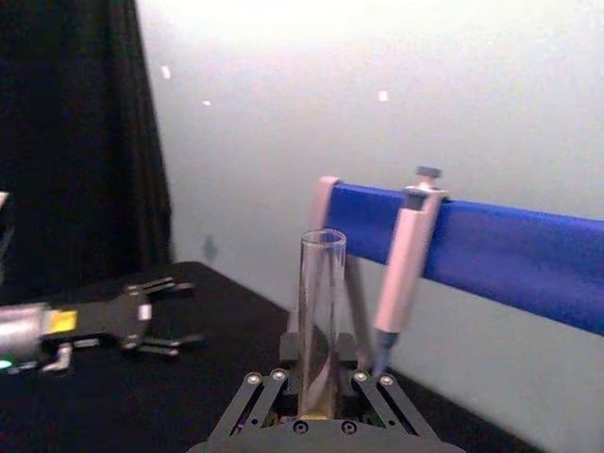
For the test tube at (320, 312) and the surface at (479, 144), whose distance to the camera is larger?
the surface at (479, 144)
Which is farther away in this picture, the surface at (279, 298) or the surface at (365, 142)?
the surface at (279, 298)
Let me check the distance from the surface at (75, 295) to the test tube at (320, 312). No need to be exact. Spell it out.
eighty-one centimetres
Along the camera's optical axis, how much farther is the surface at (294, 287) than the surface at (281, 374)? No need to be exact. Spell it out.
fifty-three centimetres
what depth is the surface at (331, 366) at
No need to be exact. Spell it out.
fourteen centimetres
Compute the norm of the vector from the surface at (331, 366) to the surface at (279, 298). No need to be exact. Spell it out.
fifty-eight centimetres
is the surface at (75, 295) closer than 100 centimetres to the camera
yes
